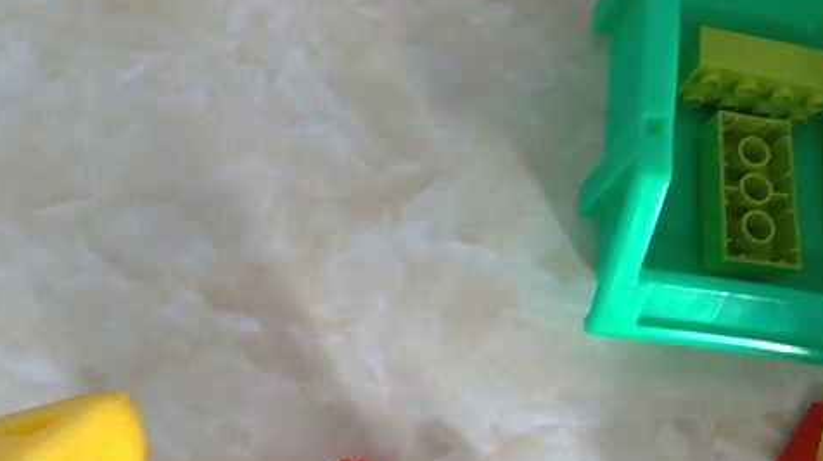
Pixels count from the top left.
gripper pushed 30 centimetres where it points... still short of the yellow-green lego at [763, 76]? no
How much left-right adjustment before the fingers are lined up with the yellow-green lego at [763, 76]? right: 12 centimetres
